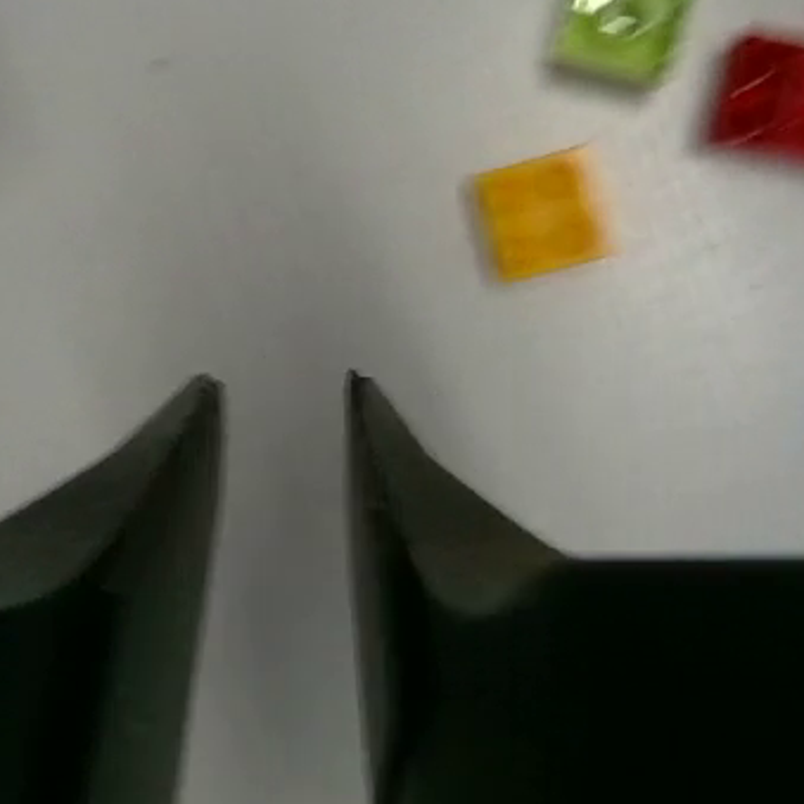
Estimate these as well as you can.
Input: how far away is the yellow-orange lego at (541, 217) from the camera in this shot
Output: 26.1 centimeters.
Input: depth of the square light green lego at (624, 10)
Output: 25.4 centimeters.
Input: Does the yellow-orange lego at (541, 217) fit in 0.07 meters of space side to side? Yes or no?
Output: Yes.
